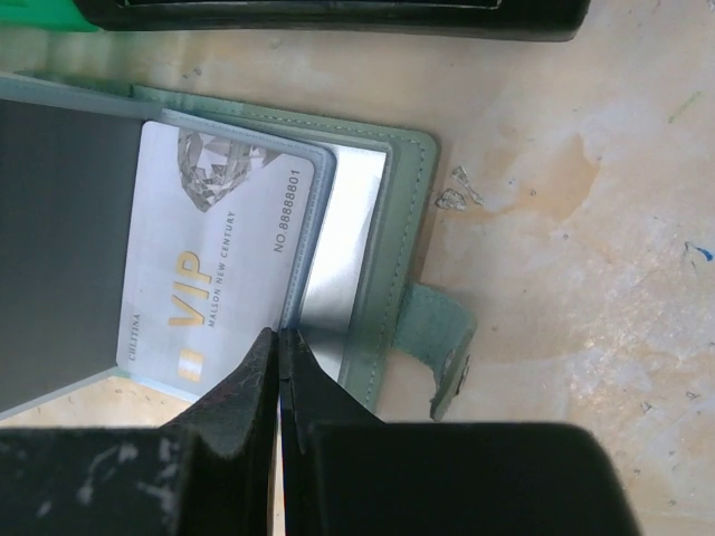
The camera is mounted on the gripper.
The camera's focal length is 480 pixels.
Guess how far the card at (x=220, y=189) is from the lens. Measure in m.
About 0.148 meters.
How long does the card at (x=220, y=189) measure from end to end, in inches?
About 3.5 inches.
